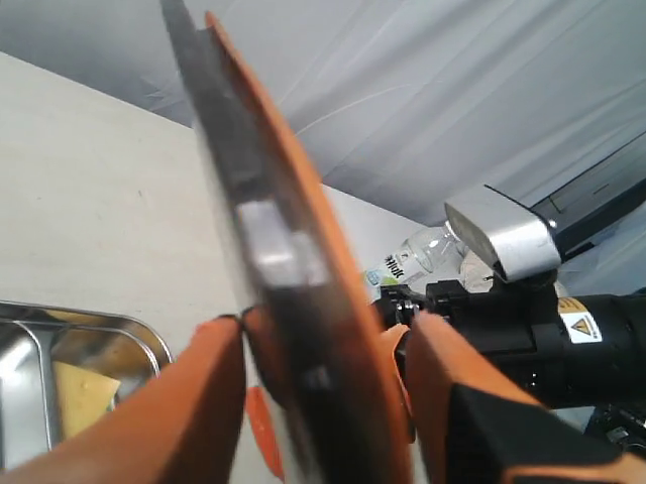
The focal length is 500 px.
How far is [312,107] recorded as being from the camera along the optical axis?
3.224ft

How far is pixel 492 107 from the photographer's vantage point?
1261 millimetres

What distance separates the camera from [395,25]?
0.898m

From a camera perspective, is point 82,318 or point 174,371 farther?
point 82,318

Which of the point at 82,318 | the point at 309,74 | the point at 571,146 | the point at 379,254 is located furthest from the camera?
the point at 571,146

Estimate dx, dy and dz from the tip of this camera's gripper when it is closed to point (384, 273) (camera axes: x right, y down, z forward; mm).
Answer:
(113, 67, 790)

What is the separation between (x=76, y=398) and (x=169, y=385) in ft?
0.975

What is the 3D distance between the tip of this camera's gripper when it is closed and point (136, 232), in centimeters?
47.0

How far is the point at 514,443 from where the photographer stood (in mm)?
75

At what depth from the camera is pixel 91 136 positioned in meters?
0.592

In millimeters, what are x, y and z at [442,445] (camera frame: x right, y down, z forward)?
(25, 47, 104)

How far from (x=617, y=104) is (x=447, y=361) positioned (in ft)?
5.604

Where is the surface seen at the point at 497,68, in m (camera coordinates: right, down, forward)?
(0.395, -0.342, 1.128)

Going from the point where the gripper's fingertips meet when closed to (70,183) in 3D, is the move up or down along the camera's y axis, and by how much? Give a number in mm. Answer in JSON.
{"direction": "up", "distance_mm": 70}

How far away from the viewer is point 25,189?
1.526ft

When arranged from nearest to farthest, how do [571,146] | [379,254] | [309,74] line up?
1. [309,74]
2. [379,254]
3. [571,146]

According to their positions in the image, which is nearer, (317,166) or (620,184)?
(317,166)

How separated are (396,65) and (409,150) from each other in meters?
0.319

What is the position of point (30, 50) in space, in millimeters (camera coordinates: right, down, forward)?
(-384, -223, 664)

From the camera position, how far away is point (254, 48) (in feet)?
2.667

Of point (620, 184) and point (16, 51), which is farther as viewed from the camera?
point (620, 184)

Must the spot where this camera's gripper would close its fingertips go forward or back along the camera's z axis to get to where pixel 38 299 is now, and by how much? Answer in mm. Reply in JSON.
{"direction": "forward", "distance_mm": 283}

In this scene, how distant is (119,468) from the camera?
64 mm

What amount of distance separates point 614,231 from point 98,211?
2.676 m

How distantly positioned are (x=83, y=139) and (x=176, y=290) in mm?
211

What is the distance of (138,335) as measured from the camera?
1.250ft

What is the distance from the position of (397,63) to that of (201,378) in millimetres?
966
